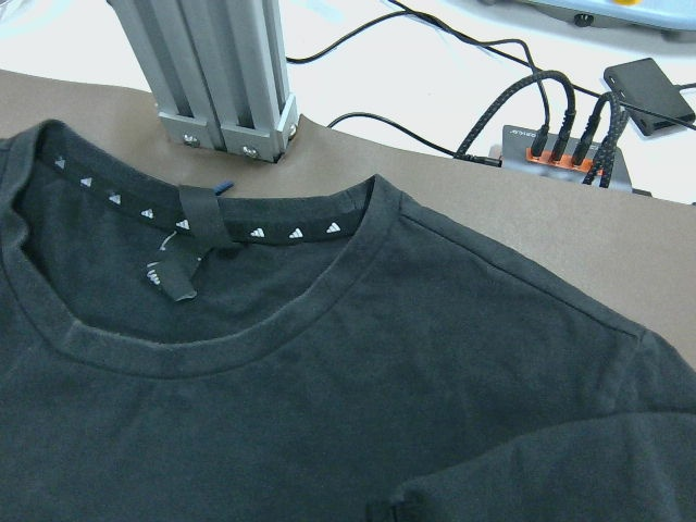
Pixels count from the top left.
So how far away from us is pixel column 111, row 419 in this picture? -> 21.5 centimetres
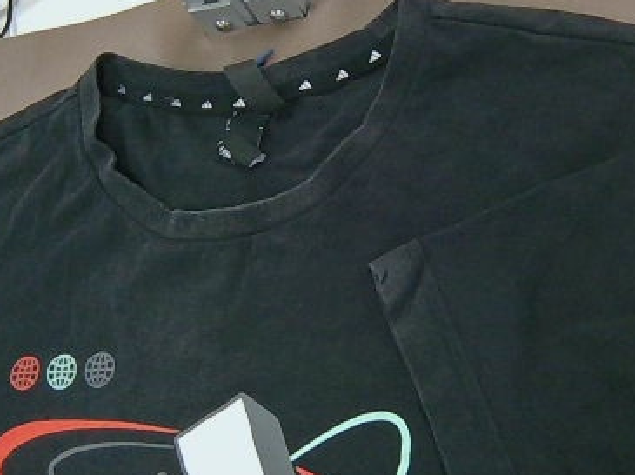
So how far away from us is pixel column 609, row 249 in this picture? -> 32.0 centimetres
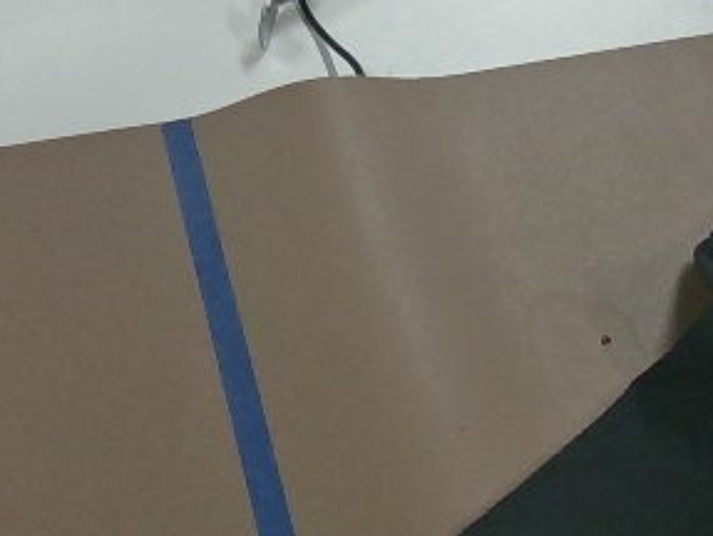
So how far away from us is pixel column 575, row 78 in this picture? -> 43.5 centimetres
